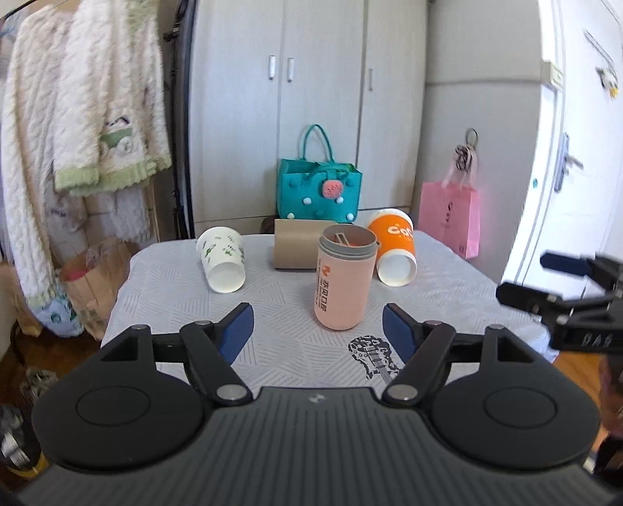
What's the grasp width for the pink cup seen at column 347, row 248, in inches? Roughly 2.3 in.
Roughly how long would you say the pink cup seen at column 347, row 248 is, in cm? 11.9 cm end to end.
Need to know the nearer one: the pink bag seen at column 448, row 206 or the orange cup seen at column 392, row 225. The orange cup, it seems.
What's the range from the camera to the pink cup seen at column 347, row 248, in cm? Estimated at 27.3 cm.
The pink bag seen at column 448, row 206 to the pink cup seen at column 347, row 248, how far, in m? Around 0.945 m, point to point.
